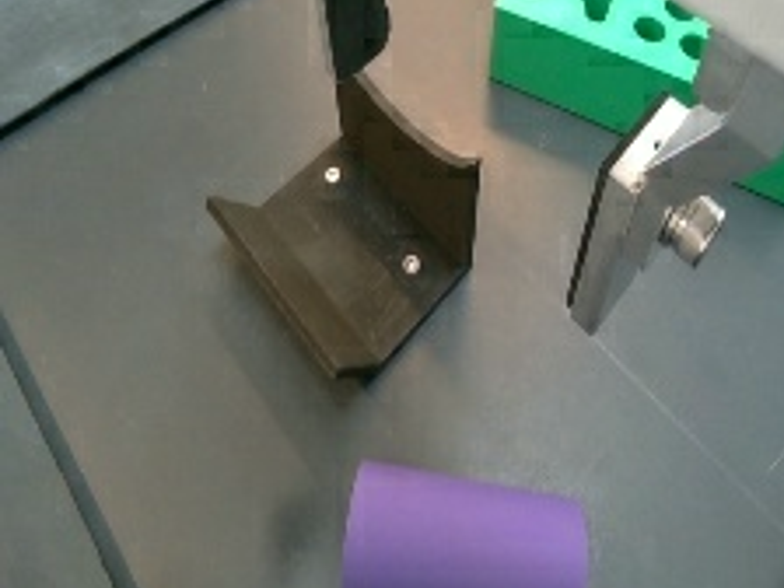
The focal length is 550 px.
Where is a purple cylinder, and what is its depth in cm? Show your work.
Pixel: (491, 561)
Opposite edges: (348, 534), (584, 581)
Size in pixels = sqrt((584 - 348)**2 + (581 - 534)**2) = 241 px
Real size ~ 9.8 cm
Depth = focal length * real size / size in pixels = 550 * 9.8 / 241 = 22.4 cm
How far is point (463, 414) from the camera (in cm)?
30.2
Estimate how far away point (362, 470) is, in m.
0.24
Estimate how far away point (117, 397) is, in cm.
30.3
